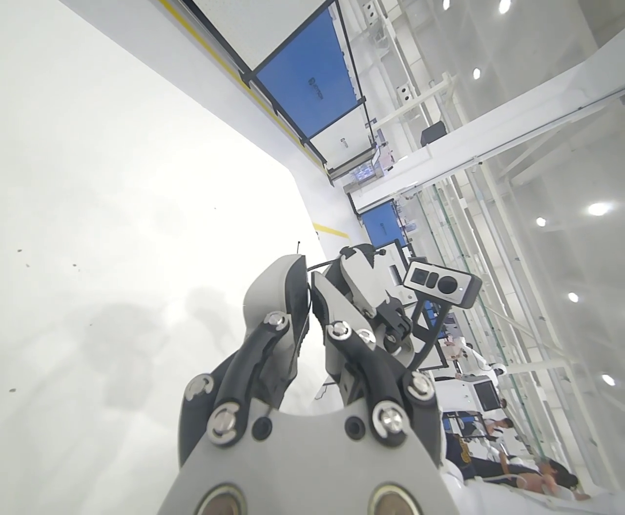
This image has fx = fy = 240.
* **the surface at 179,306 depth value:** 25.2 cm
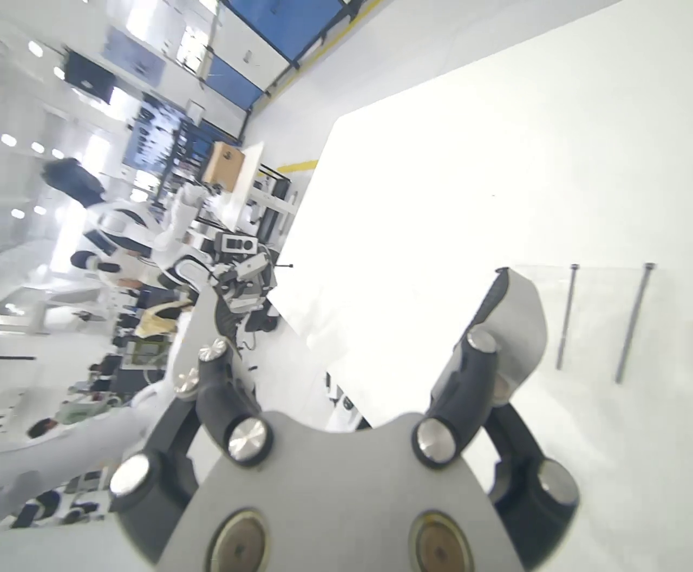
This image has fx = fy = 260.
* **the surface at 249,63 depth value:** 339.4 cm
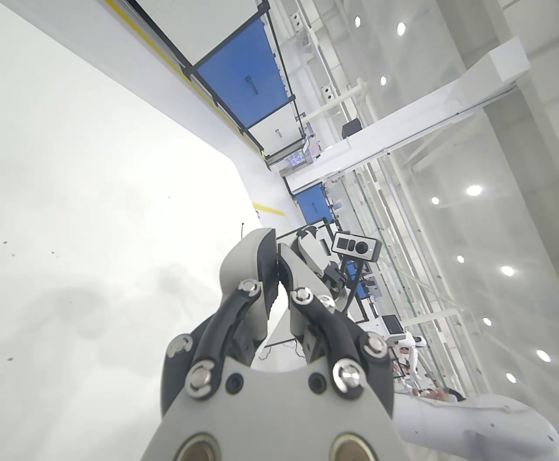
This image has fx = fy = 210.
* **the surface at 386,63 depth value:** 304.6 cm
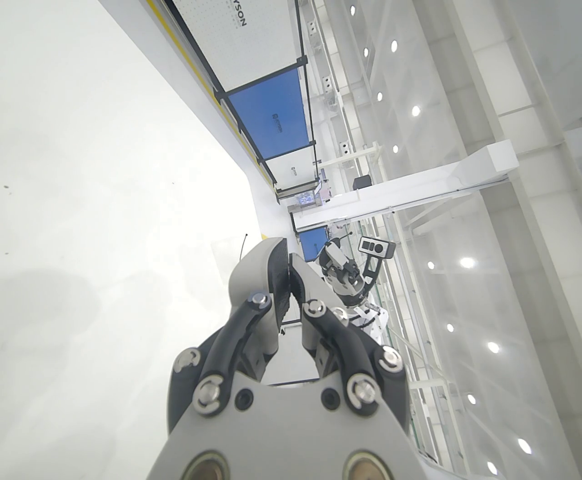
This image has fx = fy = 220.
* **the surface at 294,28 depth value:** 132.7 cm
